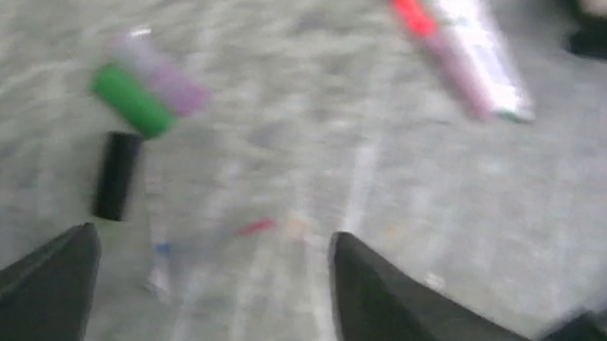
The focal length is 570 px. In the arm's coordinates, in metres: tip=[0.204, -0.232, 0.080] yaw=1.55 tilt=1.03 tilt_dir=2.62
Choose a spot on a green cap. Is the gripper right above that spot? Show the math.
Green cap: at (128, 98)
Spot straight below the gripper: (109, 220)
Offset right in the image ≈ 0.005 m
Offset up in the image ≈ 0.042 m
Image right, in the arm's axes = (cos(yaw), sin(yaw)) = (cos(1.55), sin(1.55)) = (0.021, 1.000)
Image up, in the arm's axes = (-sin(yaw), cos(yaw)) = (-1.000, 0.021)
Move = offset right × image right + offset up × image up = 0.005 × (0.021, 1.000) + 0.042 × (-1.000, 0.021) = (-0.042, 0.006) m
Target = tip + move = (0.204, -0.232) + (-0.042, 0.006) = (0.162, -0.226) m
Length of the move = √((-0.042)² + 0.006²) = 0.042 m
Lined up (within 0.02 m)? 0.042 ≥ 0.02, so no
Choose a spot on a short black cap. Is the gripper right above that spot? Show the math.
Short black cap: at (117, 175)
Spot straight below the gripper: (109, 220)
Offset right in the image ≈ 0.002 m
Offset up in the image ≈ 0.016 m
Image right, in the arm's axes = (cos(yaw), sin(yaw)) = (cos(1.55), sin(1.55)) = (0.021, 1.000)
Image up, in the arm's axes = (-sin(yaw), cos(yaw)) = (-1.000, 0.021)
Move = offset right × image right + offset up × image up = 0.002 × (0.021, 1.000) + 0.016 × (-1.000, 0.021) = (-0.016, 0.002) m
Target = tip + move = (0.204, -0.232) + (-0.016, 0.002) = (0.188, -0.230) m
Length of the move = √((-0.016)² + 0.002²) = 0.016 m
Lined up (within 0.02 m)? 0.016 < 0.02, so yes
